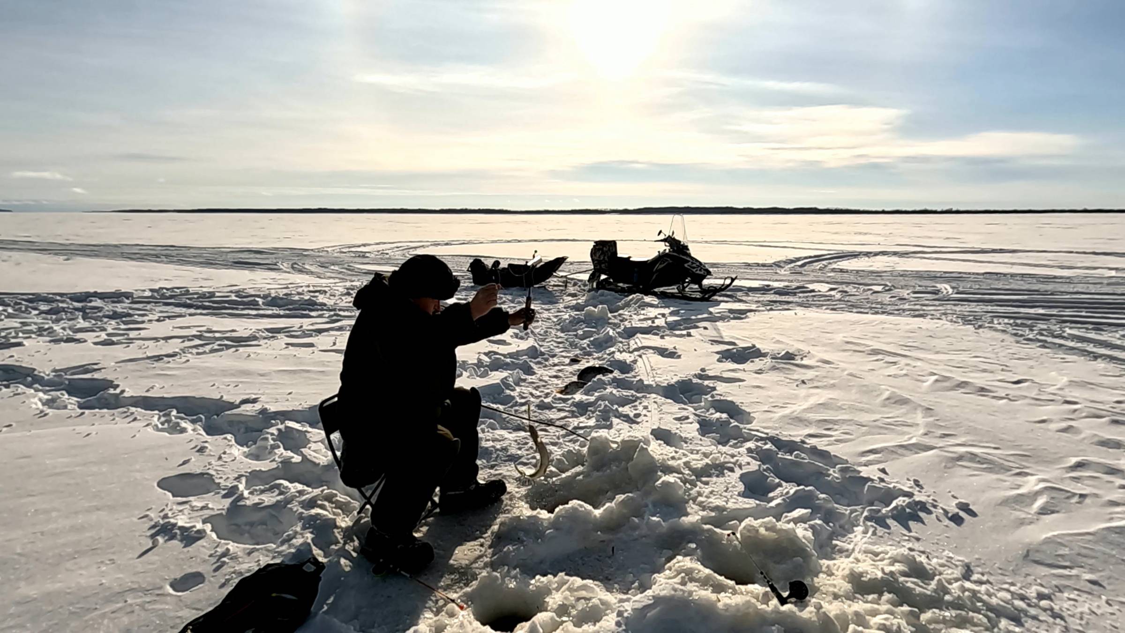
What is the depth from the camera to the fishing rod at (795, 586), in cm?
252.5
